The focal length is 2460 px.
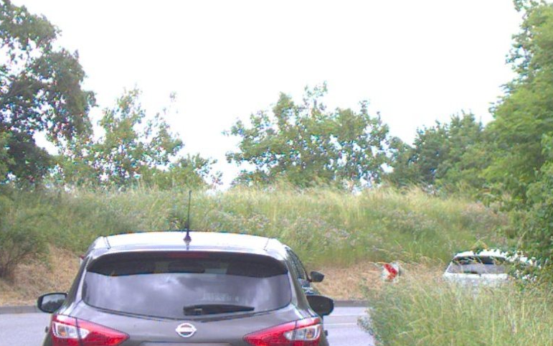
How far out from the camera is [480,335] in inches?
813

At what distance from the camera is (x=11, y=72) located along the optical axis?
60.9 metres

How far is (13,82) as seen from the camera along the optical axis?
199 ft

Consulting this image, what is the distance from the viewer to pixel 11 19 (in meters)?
55.0

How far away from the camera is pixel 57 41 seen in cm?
6139

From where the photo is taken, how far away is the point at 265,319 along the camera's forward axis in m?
13.7

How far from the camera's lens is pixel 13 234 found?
51.6 meters

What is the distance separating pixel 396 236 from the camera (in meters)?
68.4
